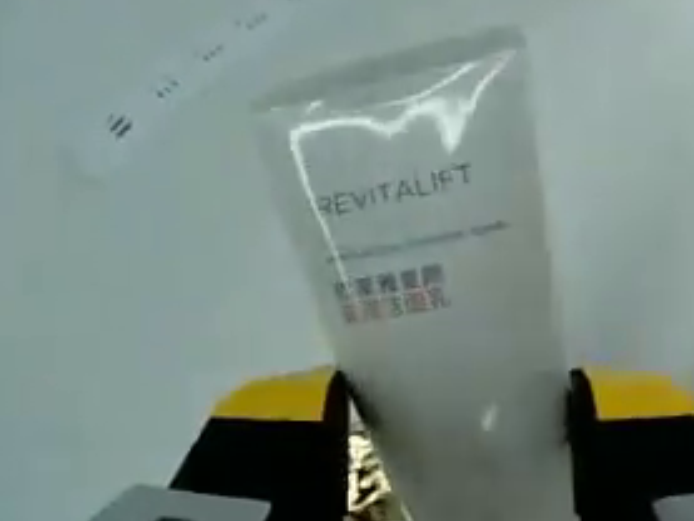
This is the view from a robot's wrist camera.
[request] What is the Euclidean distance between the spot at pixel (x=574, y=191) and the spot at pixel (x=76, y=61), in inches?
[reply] 15.5in.
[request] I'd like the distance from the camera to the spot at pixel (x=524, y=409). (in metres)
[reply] 0.104m.
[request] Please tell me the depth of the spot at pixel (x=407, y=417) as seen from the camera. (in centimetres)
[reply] 11.2cm.
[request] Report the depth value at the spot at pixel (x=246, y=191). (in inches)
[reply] 11.0in.
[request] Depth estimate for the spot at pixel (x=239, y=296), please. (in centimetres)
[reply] 24.7cm.
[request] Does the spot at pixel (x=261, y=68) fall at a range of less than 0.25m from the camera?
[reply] No.
